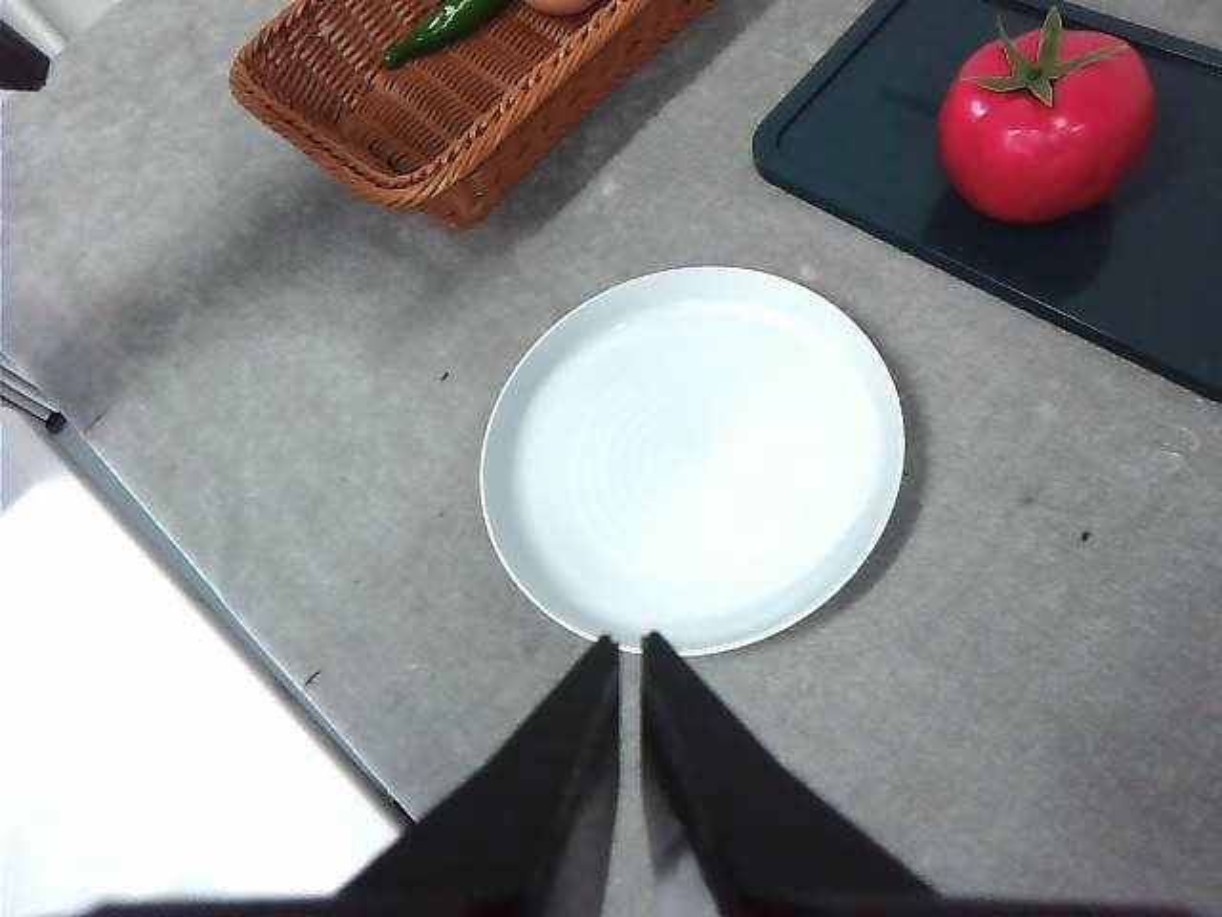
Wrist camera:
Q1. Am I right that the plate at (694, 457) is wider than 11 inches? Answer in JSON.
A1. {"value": false}

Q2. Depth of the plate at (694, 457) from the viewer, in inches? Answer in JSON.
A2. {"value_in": 15.2}

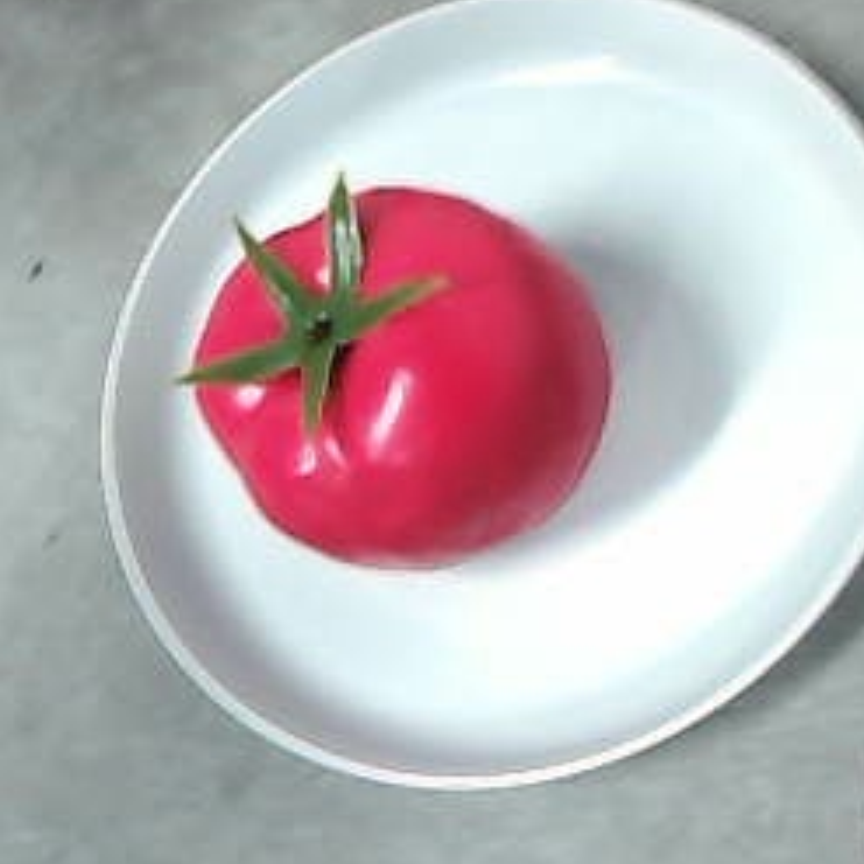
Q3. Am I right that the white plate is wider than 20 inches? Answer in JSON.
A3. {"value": false}

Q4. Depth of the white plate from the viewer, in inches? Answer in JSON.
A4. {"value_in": 13.8}

